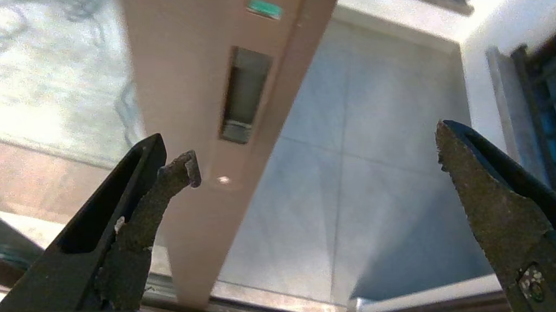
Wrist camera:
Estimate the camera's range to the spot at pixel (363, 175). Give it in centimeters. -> Roughly 163 cm.
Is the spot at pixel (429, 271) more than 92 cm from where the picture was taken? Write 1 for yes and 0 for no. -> 1
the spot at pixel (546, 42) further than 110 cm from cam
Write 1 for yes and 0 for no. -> 1
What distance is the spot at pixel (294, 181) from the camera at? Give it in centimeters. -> Roughly 152 cm.
